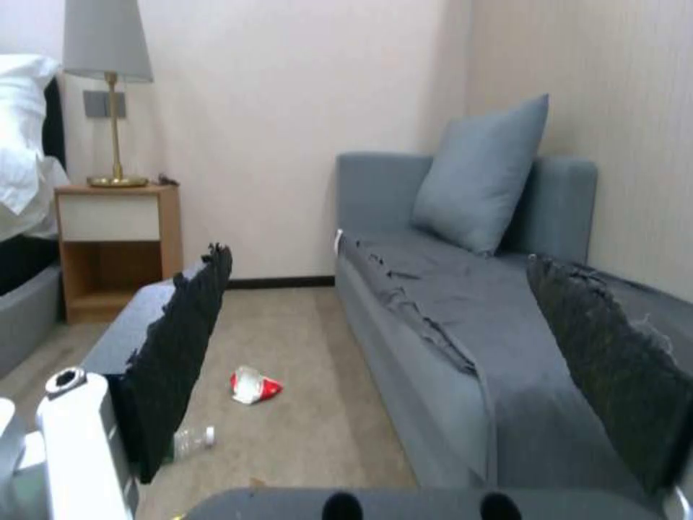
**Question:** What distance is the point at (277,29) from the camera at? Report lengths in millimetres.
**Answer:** 1801 millimetres.

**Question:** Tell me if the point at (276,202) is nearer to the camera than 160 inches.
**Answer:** Yes.

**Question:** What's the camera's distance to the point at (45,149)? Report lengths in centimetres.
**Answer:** 158.6 centimetres.

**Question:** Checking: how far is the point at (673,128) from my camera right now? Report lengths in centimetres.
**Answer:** 99.5 centimetres.

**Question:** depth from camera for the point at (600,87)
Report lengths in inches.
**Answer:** 47.8 inches.

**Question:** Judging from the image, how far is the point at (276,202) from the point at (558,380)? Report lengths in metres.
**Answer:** 1.580 metres.

